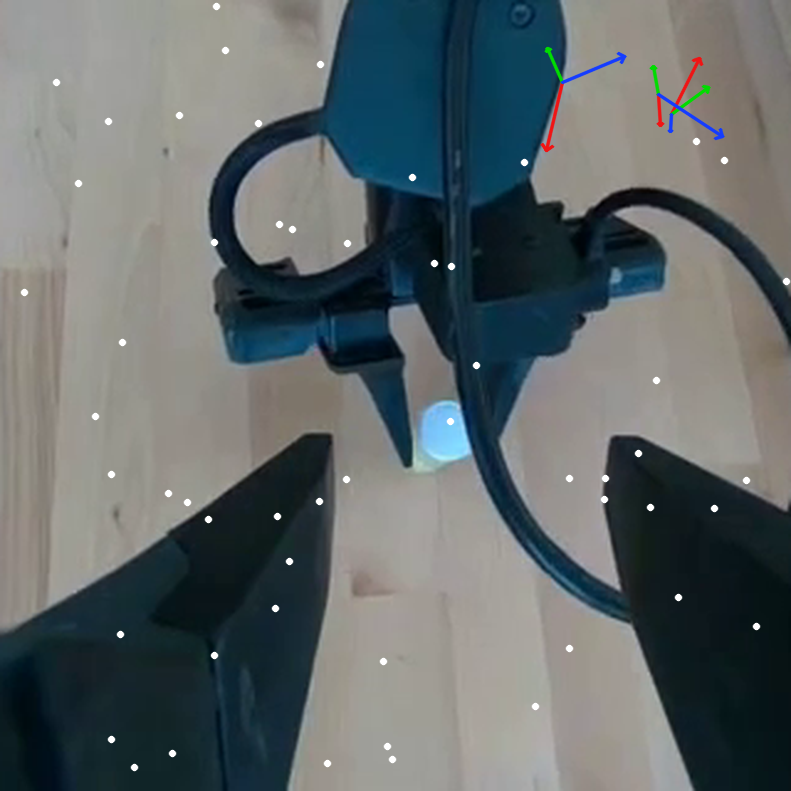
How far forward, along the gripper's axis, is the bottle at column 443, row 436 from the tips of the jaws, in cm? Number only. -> 22.7
